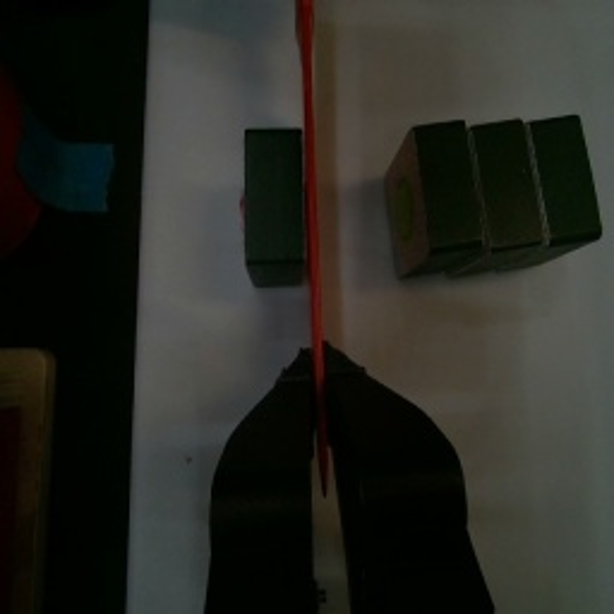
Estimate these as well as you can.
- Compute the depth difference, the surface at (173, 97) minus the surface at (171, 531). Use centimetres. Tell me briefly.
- Close to 2.0 cm.
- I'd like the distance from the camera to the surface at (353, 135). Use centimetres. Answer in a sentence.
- It's 15.3 cm away.
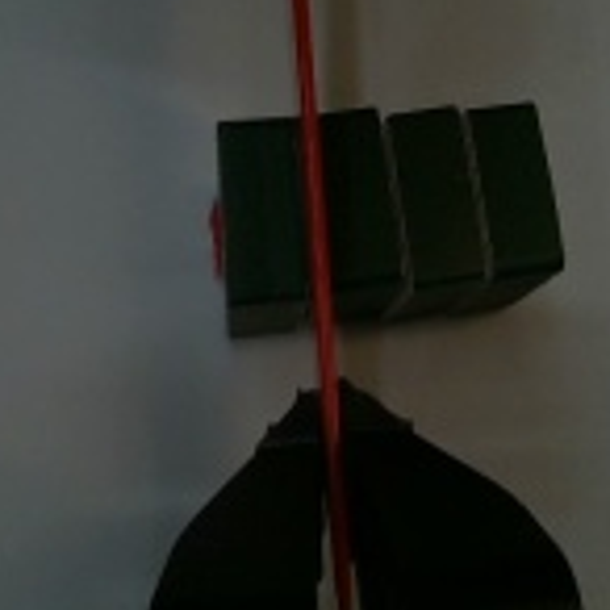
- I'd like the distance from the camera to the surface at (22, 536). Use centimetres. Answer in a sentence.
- It's 16.1 cm away.
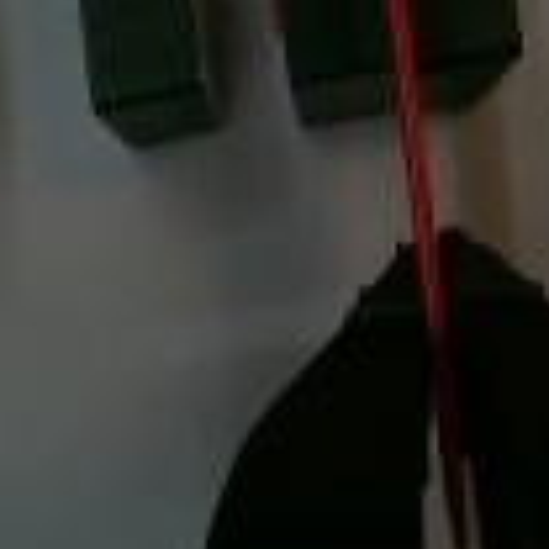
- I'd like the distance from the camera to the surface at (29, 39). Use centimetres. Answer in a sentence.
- It's 17.3 cm away.
